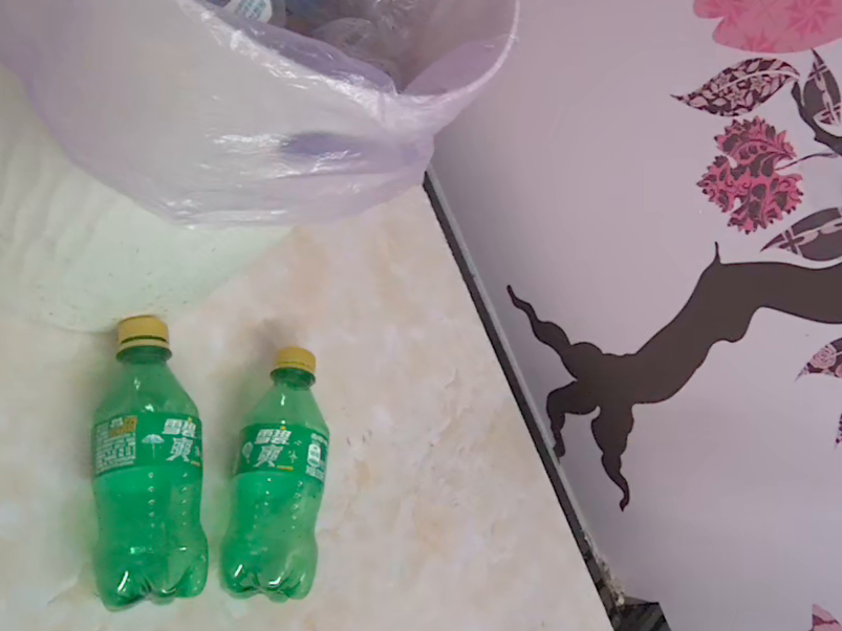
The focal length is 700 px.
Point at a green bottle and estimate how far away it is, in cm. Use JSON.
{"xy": [285, 436], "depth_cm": 46.2}
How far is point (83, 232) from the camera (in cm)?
34.0
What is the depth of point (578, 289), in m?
0.72
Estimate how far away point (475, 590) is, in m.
0.60
